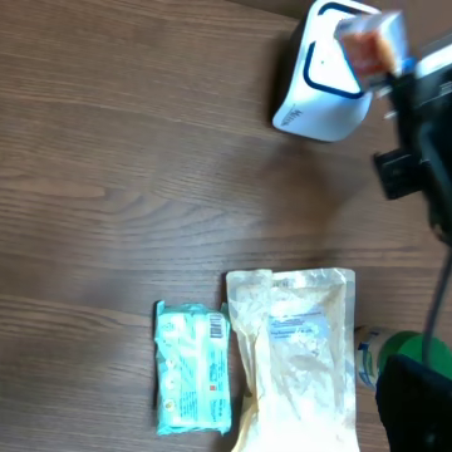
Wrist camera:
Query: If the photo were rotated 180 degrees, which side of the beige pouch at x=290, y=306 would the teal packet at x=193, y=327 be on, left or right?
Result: right
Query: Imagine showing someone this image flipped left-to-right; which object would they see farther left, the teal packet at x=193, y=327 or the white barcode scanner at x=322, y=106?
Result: the white barcode scanner
